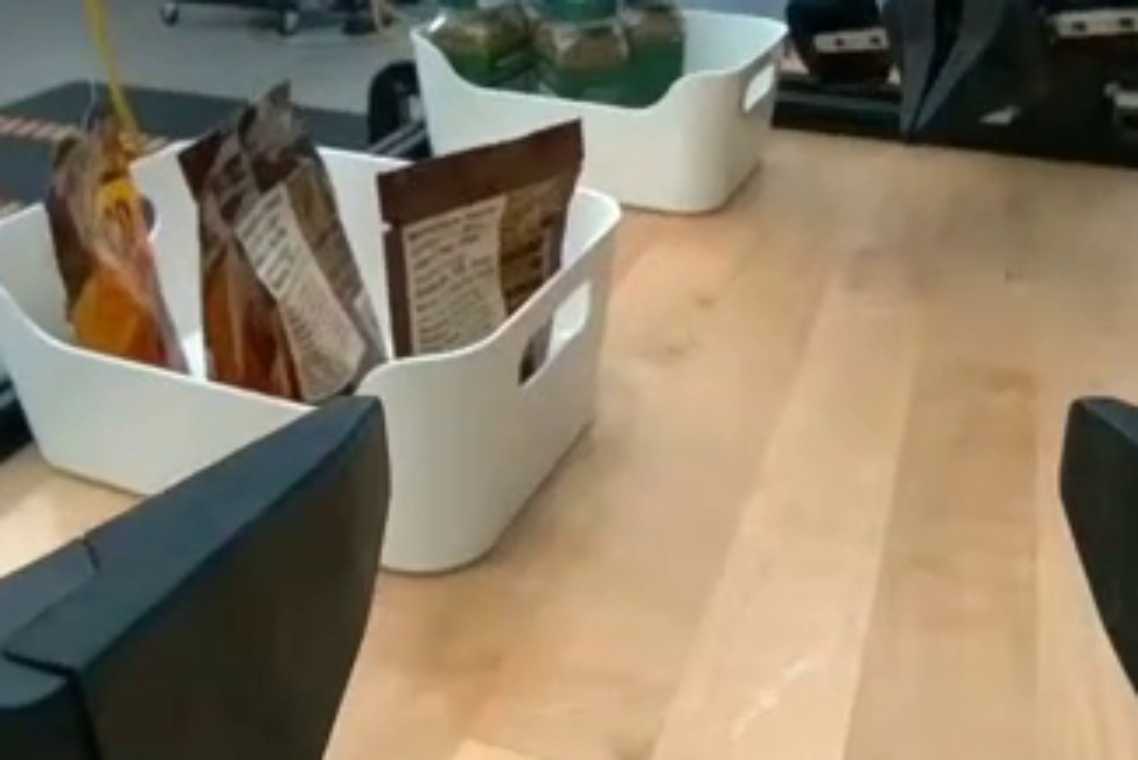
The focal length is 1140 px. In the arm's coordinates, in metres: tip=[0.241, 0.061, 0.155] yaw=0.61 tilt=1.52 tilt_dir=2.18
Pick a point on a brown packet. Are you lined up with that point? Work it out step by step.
Brown packet: at (477, 204)
Spot straight below the gripper: below the image
Error right in the image ≈ -0.051 m
Error up in the image ≈ 0.221 m
Image right, in the arm's axes = (cos(yaw), sin(yaw)) = (cos(0.61), sin(0.61)) = (0.820, 0.573)
Image up, in the arm's axes = (-sin(yaw), cos(yaw)) = (-0.573, 0.820)
Move = error right · image right + error up · image up = -0.051 · (0.820, 0.573) + 0.221 · (-0.573, 0.820) = (-0.168, 0.152) m
Target = tip + move = (0.241, 0.061) + (-0.168, 0.152) = (0.073, 0.213) m
Distance to move = √((-0.168)² + 0.152²) = 0.227 m
Lined up (within 0.02 m)? 0.227 ≥ 0.02, so no
